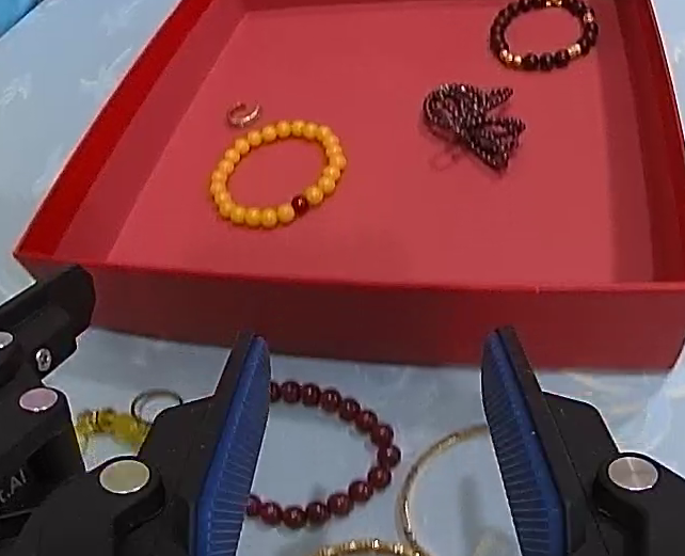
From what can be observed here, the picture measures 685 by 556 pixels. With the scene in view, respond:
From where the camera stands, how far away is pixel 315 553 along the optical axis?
0.643 feet

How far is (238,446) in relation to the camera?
0.098m

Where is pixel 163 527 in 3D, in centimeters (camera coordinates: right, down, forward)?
(-2.3, 3.2, 7.8)

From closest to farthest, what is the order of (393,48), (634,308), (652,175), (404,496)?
1. (634,308)
2. (404,496)
3. (652,175)
4. (393,48)

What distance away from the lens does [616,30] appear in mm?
309

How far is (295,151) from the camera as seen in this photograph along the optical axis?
0.305 m

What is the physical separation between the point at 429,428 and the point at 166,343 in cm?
10.9

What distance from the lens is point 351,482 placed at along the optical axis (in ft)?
0.664

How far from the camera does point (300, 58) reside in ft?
1.146

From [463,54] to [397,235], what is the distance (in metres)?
0.120

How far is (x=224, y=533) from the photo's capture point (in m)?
0.084

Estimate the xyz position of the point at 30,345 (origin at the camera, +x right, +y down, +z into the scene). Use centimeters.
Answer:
(-6.6, 1.6, 12.9)

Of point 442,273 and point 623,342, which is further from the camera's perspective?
point 442,273

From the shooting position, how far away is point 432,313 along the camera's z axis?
19.5 cm

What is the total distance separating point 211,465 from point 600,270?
0.601 feet

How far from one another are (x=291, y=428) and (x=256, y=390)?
0.117 meters

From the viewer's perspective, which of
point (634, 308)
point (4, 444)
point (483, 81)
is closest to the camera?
point (4, 444)

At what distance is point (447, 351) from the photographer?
0.213 metres

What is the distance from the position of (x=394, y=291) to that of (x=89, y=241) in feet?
0.497

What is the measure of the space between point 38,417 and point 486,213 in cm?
19.9

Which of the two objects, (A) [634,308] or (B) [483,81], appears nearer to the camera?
(A) [634,308]

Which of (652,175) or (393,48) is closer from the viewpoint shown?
(652,175)

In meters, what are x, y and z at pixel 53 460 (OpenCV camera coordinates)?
(-0.048, 0.031, 0.100)
